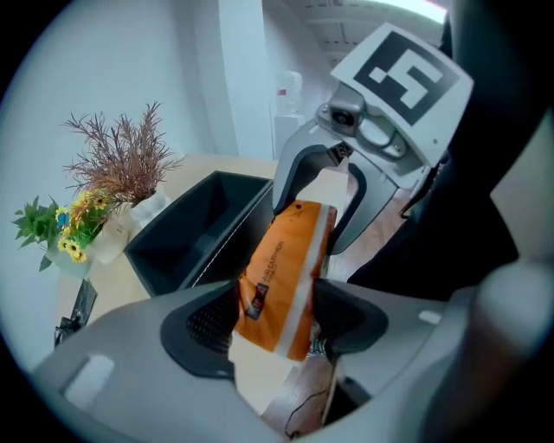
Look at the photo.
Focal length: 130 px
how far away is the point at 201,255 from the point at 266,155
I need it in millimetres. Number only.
1316
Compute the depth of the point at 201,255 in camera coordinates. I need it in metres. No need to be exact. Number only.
0.21
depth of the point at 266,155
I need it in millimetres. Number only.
1290
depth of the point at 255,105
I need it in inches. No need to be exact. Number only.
34
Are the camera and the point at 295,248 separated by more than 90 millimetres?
Yes
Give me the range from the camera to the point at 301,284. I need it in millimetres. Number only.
102
